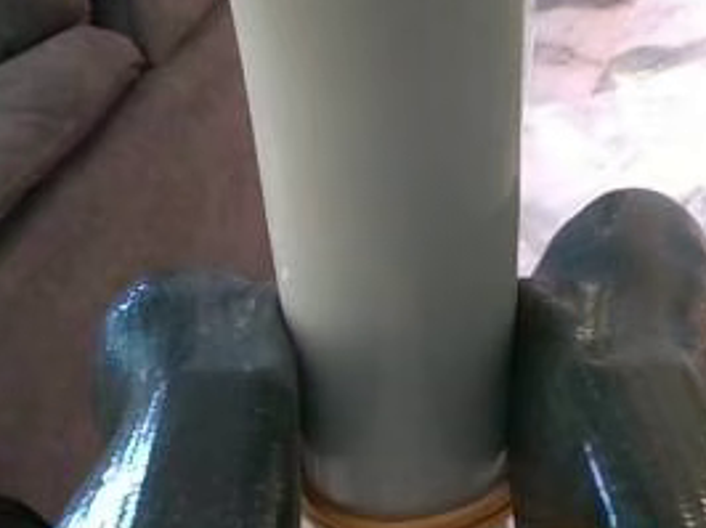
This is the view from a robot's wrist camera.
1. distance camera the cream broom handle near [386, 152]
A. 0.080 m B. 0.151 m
A. 0.080 m
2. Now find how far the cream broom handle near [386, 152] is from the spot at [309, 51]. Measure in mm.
10 mm
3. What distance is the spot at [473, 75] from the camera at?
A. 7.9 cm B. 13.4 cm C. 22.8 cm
A. 7.9 cm
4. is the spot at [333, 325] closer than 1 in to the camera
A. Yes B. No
B. No
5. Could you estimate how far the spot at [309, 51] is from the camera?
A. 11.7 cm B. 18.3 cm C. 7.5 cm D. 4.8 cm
C. 7.5 cm
